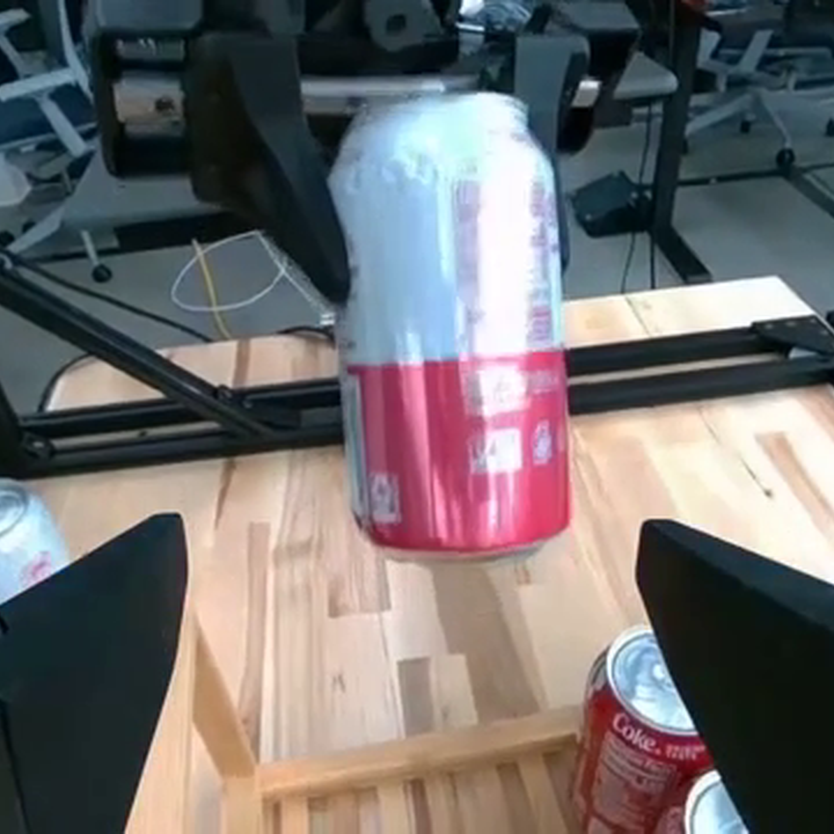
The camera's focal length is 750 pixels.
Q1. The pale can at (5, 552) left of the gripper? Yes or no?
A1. yes

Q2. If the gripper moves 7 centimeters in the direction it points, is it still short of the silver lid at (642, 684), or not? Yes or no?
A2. yes

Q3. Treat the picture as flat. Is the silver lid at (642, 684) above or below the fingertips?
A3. below

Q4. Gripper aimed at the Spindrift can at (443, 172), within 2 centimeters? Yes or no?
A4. no

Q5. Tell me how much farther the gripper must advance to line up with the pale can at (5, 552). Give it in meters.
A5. 0.287

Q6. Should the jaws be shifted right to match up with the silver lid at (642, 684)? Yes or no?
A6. yes

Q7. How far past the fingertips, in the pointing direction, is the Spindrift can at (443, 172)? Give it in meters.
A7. 0.100

